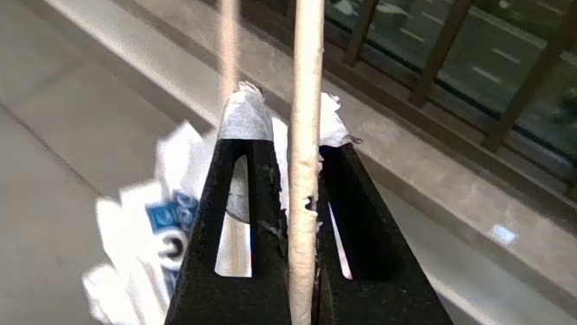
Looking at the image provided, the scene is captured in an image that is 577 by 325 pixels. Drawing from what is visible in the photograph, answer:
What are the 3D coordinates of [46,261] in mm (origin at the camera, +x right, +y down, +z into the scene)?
(-430, 177, 981)

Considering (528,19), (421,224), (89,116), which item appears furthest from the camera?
(89,116)

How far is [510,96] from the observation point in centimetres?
84.4

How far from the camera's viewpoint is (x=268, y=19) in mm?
992

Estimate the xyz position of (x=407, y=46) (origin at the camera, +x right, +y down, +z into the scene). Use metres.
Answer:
(0.183, -0.181, 0.891)

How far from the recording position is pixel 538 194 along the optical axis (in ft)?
2.774

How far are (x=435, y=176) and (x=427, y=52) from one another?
0.188 m

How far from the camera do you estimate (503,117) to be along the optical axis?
2.736 feet

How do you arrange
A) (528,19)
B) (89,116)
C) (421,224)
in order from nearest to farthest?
(528,19), (421,224), (89,116)

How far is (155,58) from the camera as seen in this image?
1.157 m

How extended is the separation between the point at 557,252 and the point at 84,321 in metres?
0.726

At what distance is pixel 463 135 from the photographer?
34.56 inches

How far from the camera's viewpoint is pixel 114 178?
1.114 meters

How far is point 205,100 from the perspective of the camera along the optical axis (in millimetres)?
1127

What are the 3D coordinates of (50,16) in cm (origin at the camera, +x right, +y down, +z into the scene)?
(-58.6, -35.9, 132.7)

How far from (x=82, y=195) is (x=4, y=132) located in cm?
24.1

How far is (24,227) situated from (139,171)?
0.241 meters

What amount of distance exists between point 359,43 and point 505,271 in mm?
404

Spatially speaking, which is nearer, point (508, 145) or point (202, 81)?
point (508, 145)

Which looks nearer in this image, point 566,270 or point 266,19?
point 566,270

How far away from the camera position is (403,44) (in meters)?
0.893

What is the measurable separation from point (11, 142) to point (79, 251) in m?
0.310
